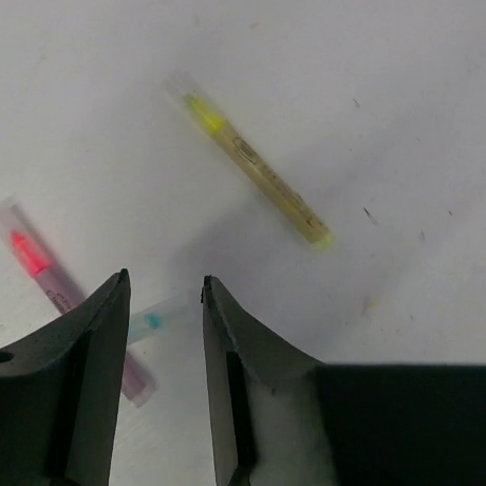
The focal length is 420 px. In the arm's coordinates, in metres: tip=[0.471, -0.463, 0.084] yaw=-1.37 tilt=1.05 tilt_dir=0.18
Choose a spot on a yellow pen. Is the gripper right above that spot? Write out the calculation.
Yellow pen: pixel (211, 120)
Going straight down, the gripper lands at: (167, 290)
Offset right in the image ≈ 0.021 m
Offset up in the image ≈ 0.089 m
Image right, in the arm's axes = (cos(yaw), sin(yaw)) = (cos(-1.37), sin(-1.37)) = (0.199, -0.980)
Image up, in the arm's axes = (-sin(yaw), cos(yaw)) = (0.980, 0.199)
Move = offset right · image right + offset up · image up = 0.021 · (0.199, -0.980) + 0.089 · (0.980, 0.199) = (0.091, -0.003) m
Target = tip + move = (0.471, -0.463) + (0.091, -0.003) = (0.562, -0.466) m
Length of the move = √(0.091² + (-0.003)²) = 0.091 m
Lined up (within 0.02 m)? 0.091 ≥ 0.02, so no
